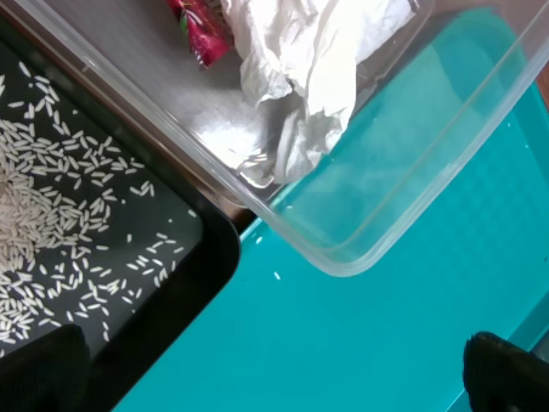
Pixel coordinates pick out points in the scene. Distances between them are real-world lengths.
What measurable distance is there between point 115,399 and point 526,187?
355 mm

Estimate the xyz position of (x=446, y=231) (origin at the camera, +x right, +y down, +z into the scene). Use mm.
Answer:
(138, 20, 315)

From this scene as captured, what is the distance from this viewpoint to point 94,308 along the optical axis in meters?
0.223

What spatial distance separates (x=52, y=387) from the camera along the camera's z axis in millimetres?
81

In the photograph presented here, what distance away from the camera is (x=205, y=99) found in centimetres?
22.1

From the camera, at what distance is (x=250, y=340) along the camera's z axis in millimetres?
267

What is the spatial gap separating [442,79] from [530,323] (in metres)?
0.263

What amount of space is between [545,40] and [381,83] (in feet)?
0.333

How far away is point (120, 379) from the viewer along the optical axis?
22.9cm

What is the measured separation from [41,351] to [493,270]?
363 millimetres

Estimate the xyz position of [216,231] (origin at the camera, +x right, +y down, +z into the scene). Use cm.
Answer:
(-3.4, 1.5, 23.4)

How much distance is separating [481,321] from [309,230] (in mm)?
212

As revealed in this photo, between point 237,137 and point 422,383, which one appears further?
point 422,383

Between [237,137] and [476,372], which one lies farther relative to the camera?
[237,137]

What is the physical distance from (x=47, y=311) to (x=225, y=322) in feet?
0.336

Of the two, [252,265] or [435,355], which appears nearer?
[252,265]

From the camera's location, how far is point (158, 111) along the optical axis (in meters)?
0.212

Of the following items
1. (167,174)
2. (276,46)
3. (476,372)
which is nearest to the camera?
(476,372)

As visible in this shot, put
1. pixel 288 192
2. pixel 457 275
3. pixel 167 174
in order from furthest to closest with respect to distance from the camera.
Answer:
pixel 457 275 > pixel 288 192 > pixel 167 174

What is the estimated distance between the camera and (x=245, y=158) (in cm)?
23.6

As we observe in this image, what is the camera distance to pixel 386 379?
1.067 ft

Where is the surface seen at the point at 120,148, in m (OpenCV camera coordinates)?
(-0.082, -0.030, 0.211)

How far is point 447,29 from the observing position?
0.258 m
